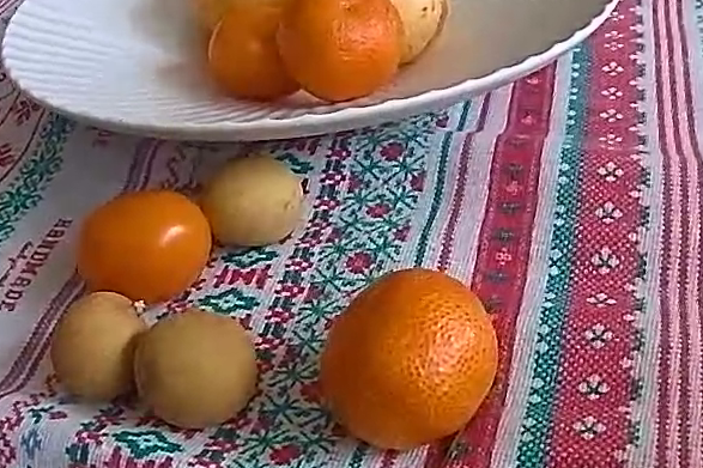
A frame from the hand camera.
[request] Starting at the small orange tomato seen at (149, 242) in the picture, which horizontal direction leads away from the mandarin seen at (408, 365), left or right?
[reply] left
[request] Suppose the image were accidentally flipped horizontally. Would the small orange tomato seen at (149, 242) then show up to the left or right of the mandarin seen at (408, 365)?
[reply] right
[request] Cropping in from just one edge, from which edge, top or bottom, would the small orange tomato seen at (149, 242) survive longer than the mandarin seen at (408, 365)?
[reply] bottom
